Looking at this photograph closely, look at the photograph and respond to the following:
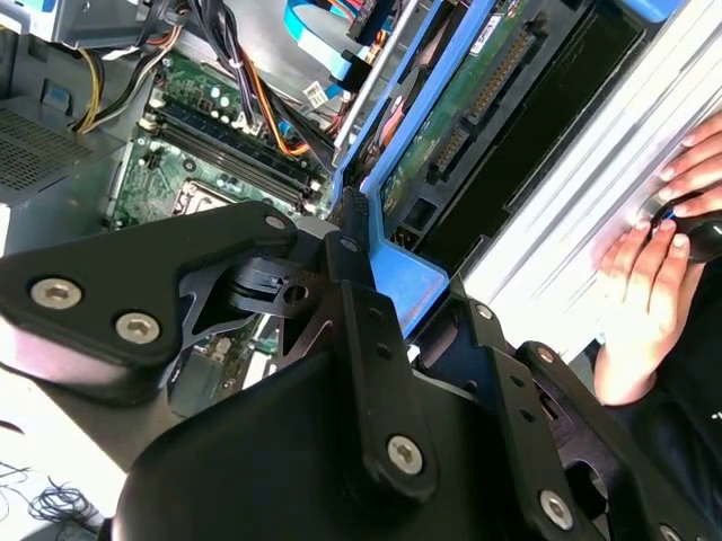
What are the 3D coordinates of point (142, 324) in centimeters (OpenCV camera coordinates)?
(-3.2, 0.8, 6.7)

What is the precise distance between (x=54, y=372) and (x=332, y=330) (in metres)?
0.046

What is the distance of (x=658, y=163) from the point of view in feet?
1.342

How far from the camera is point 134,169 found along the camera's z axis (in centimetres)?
39.9

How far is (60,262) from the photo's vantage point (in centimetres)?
6.9

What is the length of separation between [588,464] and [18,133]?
409 millimetres

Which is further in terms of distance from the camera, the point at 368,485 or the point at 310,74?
the point at 310,74

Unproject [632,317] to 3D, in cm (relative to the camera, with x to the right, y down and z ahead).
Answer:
(26.8, 4.9, 43.6)

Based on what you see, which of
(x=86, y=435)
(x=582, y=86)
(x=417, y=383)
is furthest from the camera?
(x=582, y=86)

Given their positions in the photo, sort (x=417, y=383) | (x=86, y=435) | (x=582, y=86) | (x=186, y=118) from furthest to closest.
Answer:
1. (x=186, y=118)
2. (x=582, y=86)
3. (x=417, y=383)
4. (x=86, y=435)

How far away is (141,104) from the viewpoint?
0.377 meters

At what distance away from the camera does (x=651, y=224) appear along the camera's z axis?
416mm

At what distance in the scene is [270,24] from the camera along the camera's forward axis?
35.6 centimetres

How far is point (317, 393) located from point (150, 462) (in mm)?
28

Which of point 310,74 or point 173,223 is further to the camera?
point 310,74

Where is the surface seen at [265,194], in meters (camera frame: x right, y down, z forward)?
(-0.085, -0.067, 0.405)

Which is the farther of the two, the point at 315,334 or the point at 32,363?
the point at 315,334

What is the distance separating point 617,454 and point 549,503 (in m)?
0.033

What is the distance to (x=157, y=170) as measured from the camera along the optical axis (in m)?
0.399

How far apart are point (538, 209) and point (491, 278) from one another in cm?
8.7

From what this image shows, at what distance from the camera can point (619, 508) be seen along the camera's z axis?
8.3cm

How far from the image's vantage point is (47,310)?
0.200ft
